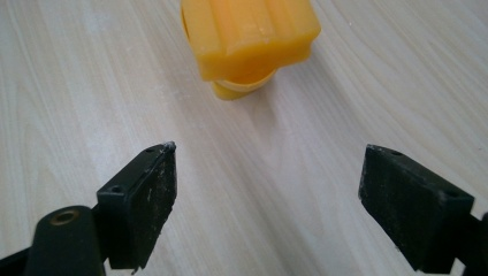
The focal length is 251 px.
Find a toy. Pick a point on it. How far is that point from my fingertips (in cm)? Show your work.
Where the fingertips would meet: pixel (263, 156), depth ≈ 11.2 cm
Toy: pixel (248, 40), depth ≈ 13.0 cm
Ahead = object depth − fingertip depth = 13.0 − 11.2 = 1.8 cm
Right of the fingertips ≈ -0.6 cm
Down from the fingertips ≈ -5.9 cm
Straight-line distance = √(ahead² + right² + down²) = √(1.8² + (-0.6)² + (-5.9)²) = 6.2 cm
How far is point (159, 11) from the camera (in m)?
0.24
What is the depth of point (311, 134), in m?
0.20
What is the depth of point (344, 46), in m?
0.23
